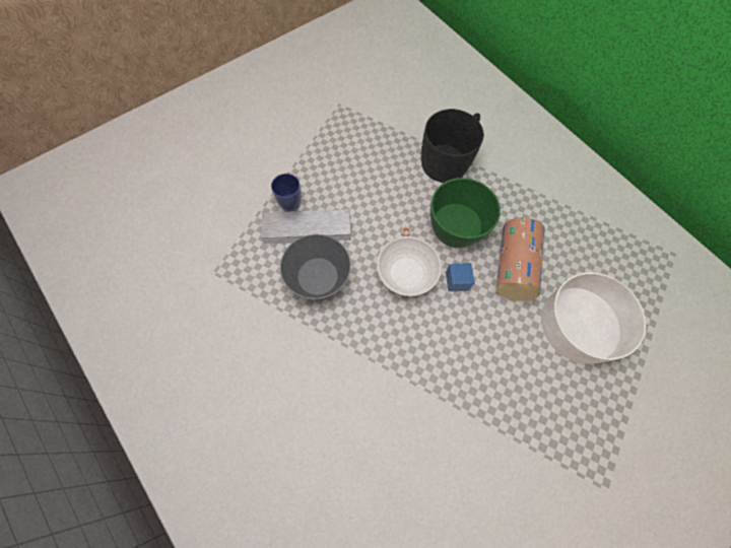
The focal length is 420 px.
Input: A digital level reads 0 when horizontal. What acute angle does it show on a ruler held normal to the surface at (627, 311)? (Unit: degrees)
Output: 4
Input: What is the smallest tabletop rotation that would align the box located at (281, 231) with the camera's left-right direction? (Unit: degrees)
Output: 3
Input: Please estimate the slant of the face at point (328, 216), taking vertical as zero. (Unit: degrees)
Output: 90
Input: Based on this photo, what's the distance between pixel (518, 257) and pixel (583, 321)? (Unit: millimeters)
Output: 155
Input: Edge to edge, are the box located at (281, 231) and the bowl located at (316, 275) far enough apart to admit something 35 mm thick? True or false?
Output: False
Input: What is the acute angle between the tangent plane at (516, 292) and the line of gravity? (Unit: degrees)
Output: 0
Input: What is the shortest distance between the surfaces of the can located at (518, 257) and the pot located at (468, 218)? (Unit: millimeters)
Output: 18
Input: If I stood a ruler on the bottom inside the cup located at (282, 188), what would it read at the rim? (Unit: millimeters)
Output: 52
